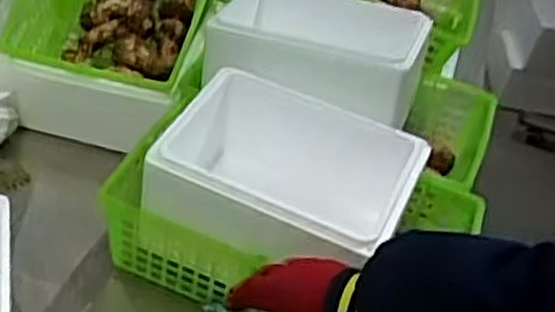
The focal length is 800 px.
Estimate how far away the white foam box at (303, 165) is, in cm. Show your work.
Edges: (157, 137), (398, 226)
Actual span: about 25.0 cm
Span in pixels = sqrt((398 - 157)^2 + (226 - 137)^2) = 257 px
Distance = focal length * actual span / span in pixels = 800 * 25.0 / 257 = 77.8 cm
